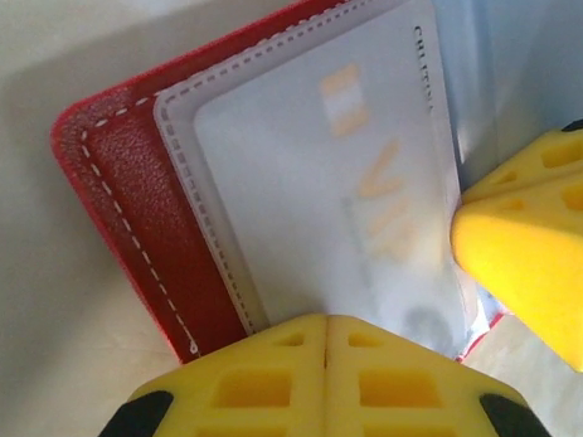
Prompt: How close are the fingertips to the card holder at <127, 170>, distance-wise?
A: 2.0 in B: 3.6 in
Response: A

